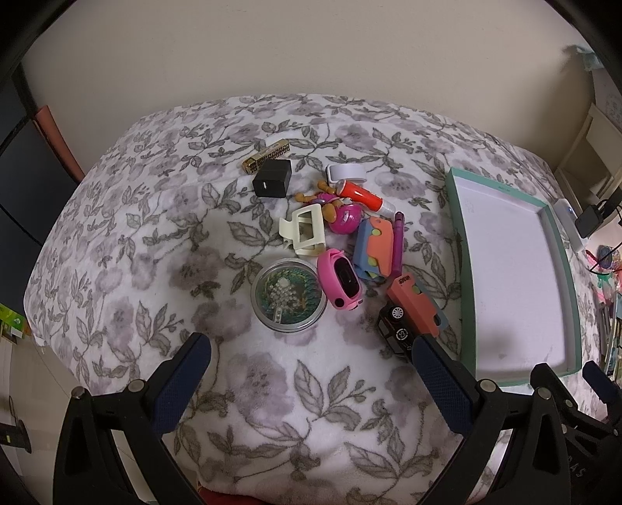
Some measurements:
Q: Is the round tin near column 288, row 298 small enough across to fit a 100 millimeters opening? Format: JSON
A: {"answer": true}
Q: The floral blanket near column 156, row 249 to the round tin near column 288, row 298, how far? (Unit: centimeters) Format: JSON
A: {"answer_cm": 20.8}
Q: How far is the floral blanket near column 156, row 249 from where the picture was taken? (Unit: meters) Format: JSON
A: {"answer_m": 0.280}
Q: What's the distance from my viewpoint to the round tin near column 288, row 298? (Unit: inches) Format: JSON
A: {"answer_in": 8.5}
